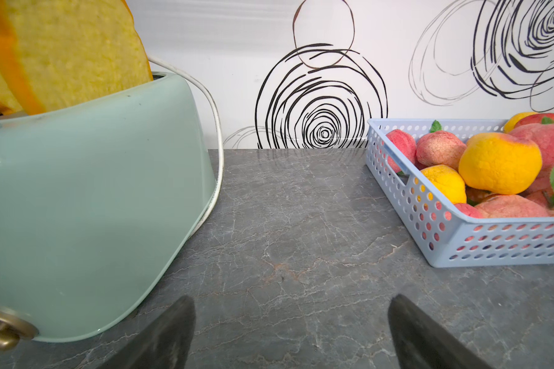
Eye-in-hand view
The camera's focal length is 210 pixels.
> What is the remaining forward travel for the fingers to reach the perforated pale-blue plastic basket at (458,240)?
100 mm
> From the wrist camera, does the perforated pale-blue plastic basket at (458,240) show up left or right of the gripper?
Right
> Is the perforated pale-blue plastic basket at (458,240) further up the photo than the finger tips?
Yes
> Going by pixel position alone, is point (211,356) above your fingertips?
No
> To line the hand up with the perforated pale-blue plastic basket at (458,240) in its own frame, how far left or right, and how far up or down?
168 mm right; 51 mm down
